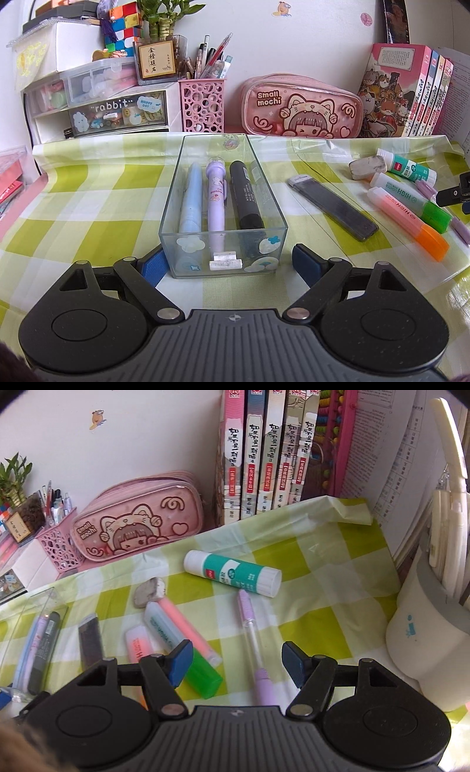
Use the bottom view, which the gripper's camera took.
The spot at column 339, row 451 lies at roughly 22.9 cm from the camera.
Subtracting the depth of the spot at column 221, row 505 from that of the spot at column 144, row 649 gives -6.1 cm.
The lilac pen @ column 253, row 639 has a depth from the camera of 19.0 cm.
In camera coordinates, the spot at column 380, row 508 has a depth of 19.9 cm.
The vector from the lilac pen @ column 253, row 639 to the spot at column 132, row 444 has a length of 36.0 cm.
